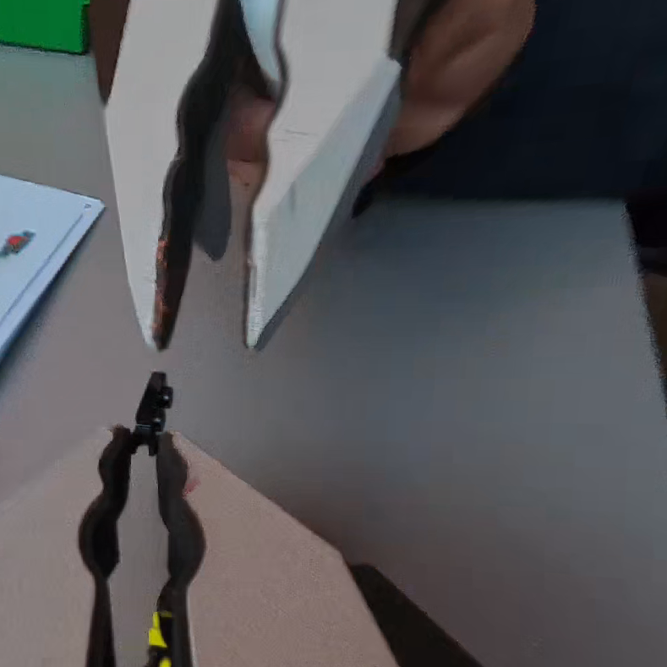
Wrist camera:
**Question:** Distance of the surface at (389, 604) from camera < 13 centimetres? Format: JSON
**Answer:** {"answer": true}

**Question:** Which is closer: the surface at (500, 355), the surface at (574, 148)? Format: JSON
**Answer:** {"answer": "surface at (500, 355)"}

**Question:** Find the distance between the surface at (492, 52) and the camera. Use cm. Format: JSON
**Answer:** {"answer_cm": 26.8}

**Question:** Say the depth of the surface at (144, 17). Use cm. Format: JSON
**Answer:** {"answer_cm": 18.8}

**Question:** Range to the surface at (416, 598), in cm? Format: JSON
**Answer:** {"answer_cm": 20.3}

